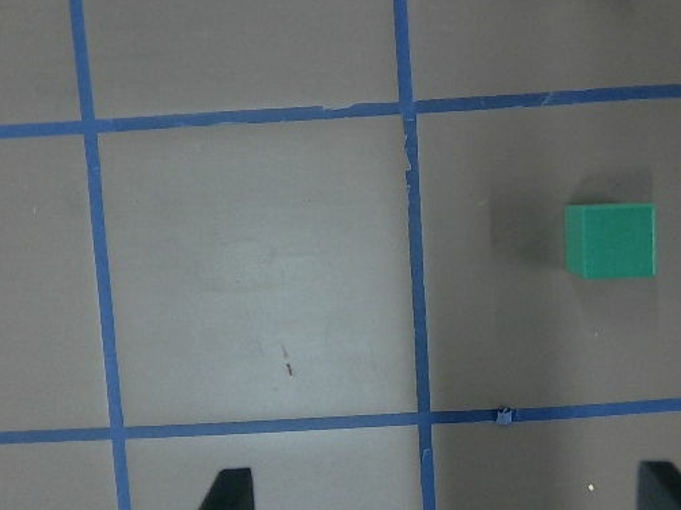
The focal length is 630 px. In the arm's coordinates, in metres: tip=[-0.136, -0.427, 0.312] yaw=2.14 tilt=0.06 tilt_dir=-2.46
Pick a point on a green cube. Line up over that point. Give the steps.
Green cube: at (612, 242)
Going straight down, the gripper lands at: (414, 305)
Error right in the image ≈ 0.134 m
Error up in the image ≈ 0.047 m
Image right, in the arm's axes = (cos(yaw), sin(yaw)) = (cos(2.14), sin(2.14)) = (-0.539, 0.842)
Image up, in the arm's axes = (-sin(yaw), cos(yaw)) = (-0.842, -0.539)
Move = error right × image right + error up × image up = 0.134 × (-0.539, 0.842) + 0.047 × (-0.842, -0.539) = (-0.112, 0.087) m
New position = tip + move = (-0.136, -0.427) + (-0.112, 0.087) = (-0.248, -0.340) m
Distance to move = √((-0.112)² + 0.087²) = 0.142 m
Already lined up (within 0.02 m)? 0.142 ≥ 0.02, so no
